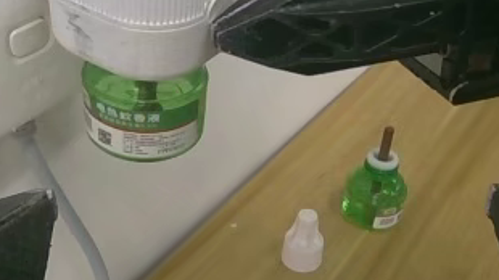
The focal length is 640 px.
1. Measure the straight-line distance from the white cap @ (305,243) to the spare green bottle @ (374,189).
The vector from the white cap @ (305,243) to the spare green bottle @ (374,189) has a length of 69mm.
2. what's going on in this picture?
a black gripper is by a white device with a green liquid bottle attached, next to a white wall or panel. on the wooden surface below there's another green bottle with a brown stick poking out of its top, and a small white cap standing beside it. a grey cable runs down on the left.
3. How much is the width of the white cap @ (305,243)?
The width of the white cap @ (305,243) is 26mm.
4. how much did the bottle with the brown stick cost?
can't tell from the photo
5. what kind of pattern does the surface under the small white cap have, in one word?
woodgrain
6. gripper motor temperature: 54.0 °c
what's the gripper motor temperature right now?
the gripper motor is at 54.0 °c.
